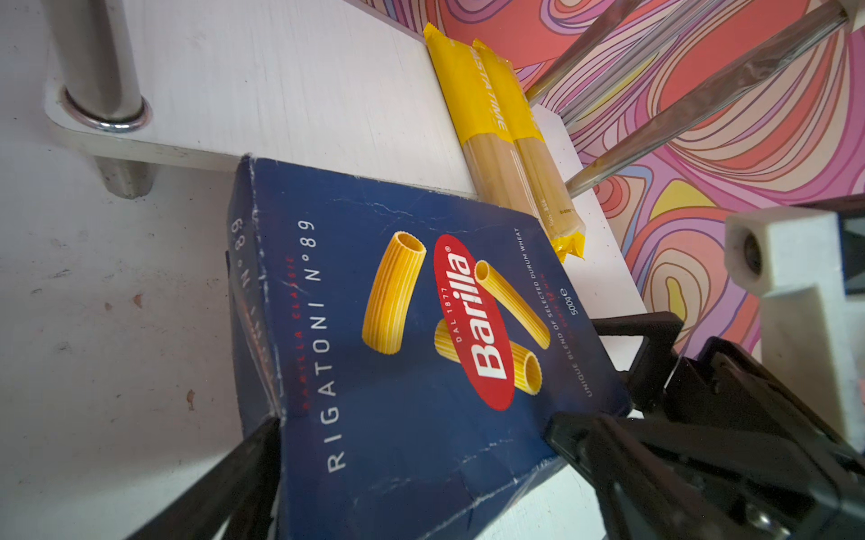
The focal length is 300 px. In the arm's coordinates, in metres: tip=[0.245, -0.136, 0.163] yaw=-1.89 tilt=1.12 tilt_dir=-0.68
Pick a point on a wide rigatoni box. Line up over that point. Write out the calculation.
Wide rigatoni box: pixel (416, 338)
Going straight down, the gripper lands at: (409, 440)
Gap right in the picture ≈ 0.006 m
Gap up in the picture ≈ 0.036 m
Picture right, in the arm's axes = (cos(yaw), sin(yaw)) = (cos(-1.89), sin(-1.89)) = (-0.314, -0.949)
Picture up, in the arm's axes = (-sin(yaw), cos(yaw)) = (0.949, -0.314)
Move = gap right * picture right + gap up * picture up = 0.006 * (-0.314, -0.949) + 0.036 * (0.949, -0.314) = (0.032, -0.017) m
New position = tip + move = (0.245, -0.136) + (0.032, -0.017) = (0.277, -0.153) m
Distance to move = sqrt(0.032^2 + (-0.017)^2) = 0.036 m
Lined up before moving (within 0.02 m)? 0.036 >= 0.02, so no
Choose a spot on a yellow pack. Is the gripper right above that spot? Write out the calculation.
Yellow pack: pixel (464, 79)
Going straight down, the gripper lands at: (409, 440)
Gap right in the picture ≈ 0.082 m
Gap up in the picture ≈ 0.338 m
Picture right, in the arm's axes = (cos(yaw), sin(yaw)) = (cos(-1.89), sin(-1.89)) = (-0.314, -0.949)
Picture up, in the arm's axes = (-sin(yaw), cos(yaw)) = (0.949, -0.314)
Move = gap right * picture right + gap up * picture up = 0.082 * (-0.314, -0.949) + 0.338 * (0.949, -0.314) = (0.295, -0.184) m
New position = tip + move = (0.245, -0.136) + (0.295, -0.184) = (0.540, -0.320) m
Distance to move = sqrt(0.295^2 + (-0.184)^2) = 0.348 m
Lined up (within 0.02 m)? 0.348 >= 0.02, so no
